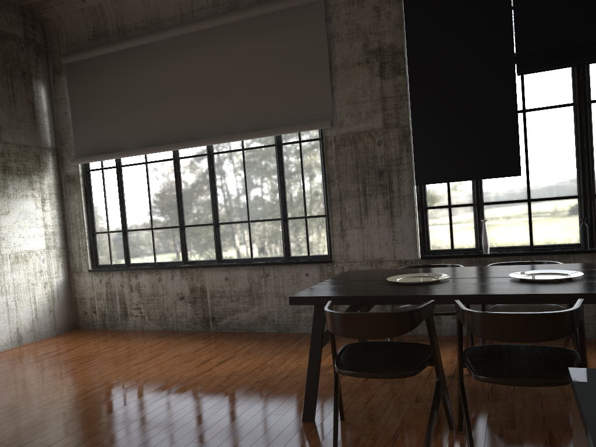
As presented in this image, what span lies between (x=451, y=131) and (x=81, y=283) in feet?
20.8

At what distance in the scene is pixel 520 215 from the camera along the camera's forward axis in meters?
6.08

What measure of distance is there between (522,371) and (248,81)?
5.41 metres

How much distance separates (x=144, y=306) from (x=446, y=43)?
18.9 feet

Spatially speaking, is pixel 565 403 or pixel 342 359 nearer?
pixel 342 359

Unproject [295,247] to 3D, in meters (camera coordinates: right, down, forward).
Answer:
(-0.04, 0.11, 7.21)

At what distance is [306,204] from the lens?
7.10 metres

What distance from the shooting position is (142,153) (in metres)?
7.80

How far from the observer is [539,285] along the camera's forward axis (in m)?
3.70

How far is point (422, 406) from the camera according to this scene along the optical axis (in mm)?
4213

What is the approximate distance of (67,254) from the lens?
8673mm

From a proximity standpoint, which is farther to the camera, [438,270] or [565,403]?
[438,270]

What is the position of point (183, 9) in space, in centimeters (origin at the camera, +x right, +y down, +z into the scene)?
(-167, -335, 751)

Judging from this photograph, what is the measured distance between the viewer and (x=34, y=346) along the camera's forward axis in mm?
7634

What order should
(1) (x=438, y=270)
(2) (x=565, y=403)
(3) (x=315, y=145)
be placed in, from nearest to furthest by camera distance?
(2) (x=565, y=403)
(1) (x=438, y=270)
(3) (x=315, y=145)

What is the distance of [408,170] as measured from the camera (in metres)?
6.44

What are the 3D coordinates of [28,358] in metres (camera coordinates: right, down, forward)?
(-3.61, 1.59, 6.93)

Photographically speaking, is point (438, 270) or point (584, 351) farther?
point (438, 270)

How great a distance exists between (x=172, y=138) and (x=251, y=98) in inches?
55.2

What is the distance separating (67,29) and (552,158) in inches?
295

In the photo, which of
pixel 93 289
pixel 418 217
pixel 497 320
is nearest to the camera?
pixel 497 320

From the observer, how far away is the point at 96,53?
800 cm

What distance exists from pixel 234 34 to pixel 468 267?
4557 millimetres
